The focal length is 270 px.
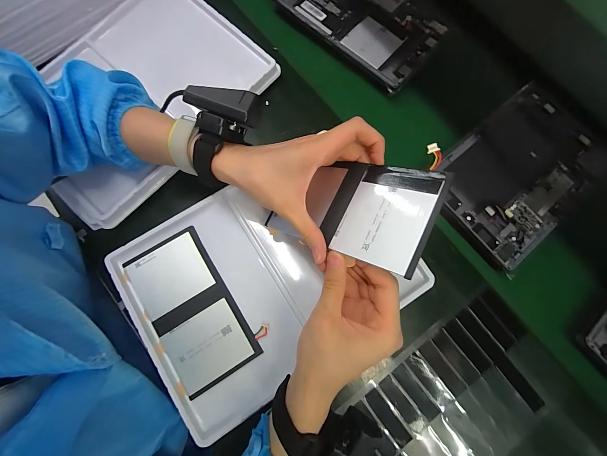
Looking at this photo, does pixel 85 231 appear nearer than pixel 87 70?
No

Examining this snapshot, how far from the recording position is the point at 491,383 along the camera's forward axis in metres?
0.335

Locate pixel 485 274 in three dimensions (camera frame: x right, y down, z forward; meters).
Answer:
(0.243, 0.062, 0.367)

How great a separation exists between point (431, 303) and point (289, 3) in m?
0.496

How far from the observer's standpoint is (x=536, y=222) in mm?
371

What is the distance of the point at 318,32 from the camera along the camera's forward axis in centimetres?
41.9

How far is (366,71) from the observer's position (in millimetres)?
416

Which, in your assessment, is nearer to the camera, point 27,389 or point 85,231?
point 27,389

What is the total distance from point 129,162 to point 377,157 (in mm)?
280

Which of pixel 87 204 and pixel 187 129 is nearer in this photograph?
pixel 187 129

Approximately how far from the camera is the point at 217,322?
0.318 meters

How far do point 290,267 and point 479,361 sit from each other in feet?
0.857

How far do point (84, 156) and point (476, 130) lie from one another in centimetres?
50.4

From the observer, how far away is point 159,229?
1.085 ft

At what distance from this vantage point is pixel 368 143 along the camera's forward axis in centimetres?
24.6

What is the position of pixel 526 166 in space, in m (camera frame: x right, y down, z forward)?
(0.320, -0.088, 0.393)

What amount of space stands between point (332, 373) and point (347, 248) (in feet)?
0.339

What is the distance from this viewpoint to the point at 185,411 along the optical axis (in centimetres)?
29.8

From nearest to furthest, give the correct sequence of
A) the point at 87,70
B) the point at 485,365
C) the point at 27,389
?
the point at 27,389 → the point at 87,70 → the point at 485,365

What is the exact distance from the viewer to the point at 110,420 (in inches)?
9.32

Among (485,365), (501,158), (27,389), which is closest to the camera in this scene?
(27,389)

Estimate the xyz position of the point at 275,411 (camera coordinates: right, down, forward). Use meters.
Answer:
(-0.027, 0.172, 0.256)
